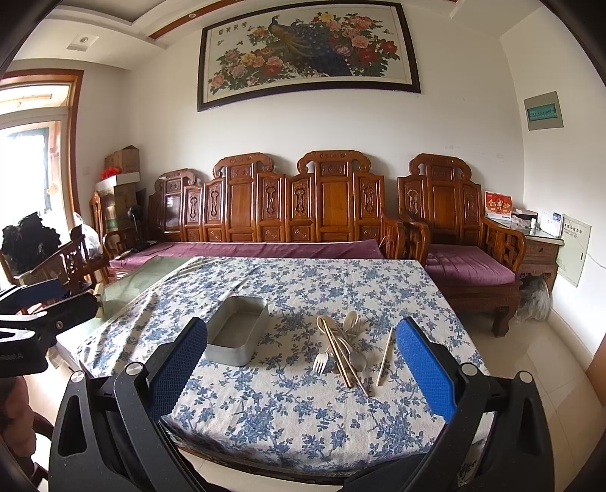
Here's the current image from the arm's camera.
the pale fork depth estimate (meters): 0.44
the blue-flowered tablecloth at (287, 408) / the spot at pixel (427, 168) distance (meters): 1.68
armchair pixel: (454, 235)
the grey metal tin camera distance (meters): 0.57
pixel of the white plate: no white plate visible
